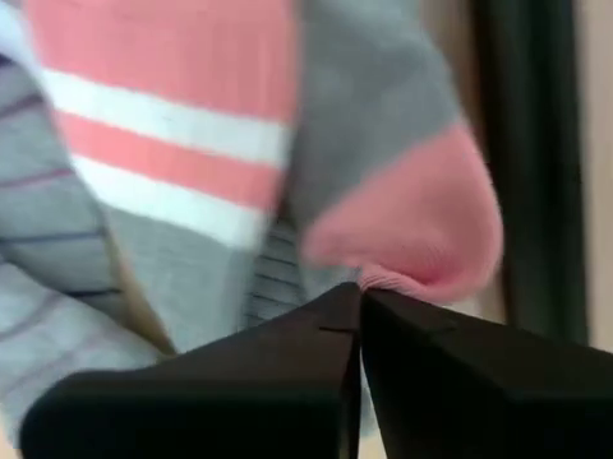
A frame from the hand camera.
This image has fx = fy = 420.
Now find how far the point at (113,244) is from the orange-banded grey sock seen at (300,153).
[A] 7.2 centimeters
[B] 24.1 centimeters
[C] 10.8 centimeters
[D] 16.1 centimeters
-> A
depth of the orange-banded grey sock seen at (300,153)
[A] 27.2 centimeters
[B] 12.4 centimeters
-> B
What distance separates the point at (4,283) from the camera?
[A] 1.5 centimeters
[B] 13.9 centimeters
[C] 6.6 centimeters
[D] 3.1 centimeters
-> B
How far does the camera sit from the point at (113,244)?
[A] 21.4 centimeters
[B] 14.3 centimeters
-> B
